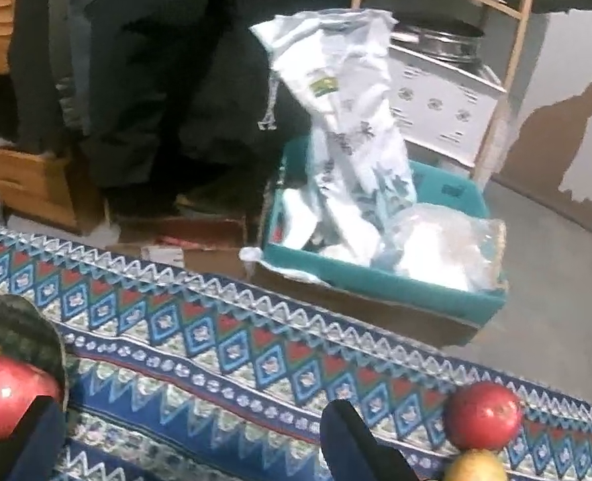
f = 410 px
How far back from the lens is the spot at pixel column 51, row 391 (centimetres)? 24.8
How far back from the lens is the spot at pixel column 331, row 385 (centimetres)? 36.8
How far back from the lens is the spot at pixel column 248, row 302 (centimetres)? 39.5
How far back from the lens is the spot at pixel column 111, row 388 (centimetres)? 30.6
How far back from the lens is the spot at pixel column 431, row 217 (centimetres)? 54.6
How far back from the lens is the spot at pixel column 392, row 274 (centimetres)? 51.2
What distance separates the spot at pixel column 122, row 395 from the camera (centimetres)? 30.3
